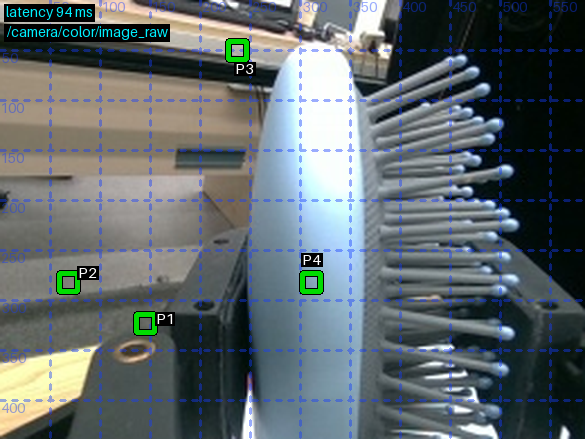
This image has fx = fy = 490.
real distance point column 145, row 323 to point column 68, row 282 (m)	0.27
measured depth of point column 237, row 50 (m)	1.25
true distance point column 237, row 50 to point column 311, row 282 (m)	1.27
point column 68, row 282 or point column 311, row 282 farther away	point column 68, row 282
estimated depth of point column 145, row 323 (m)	1.31
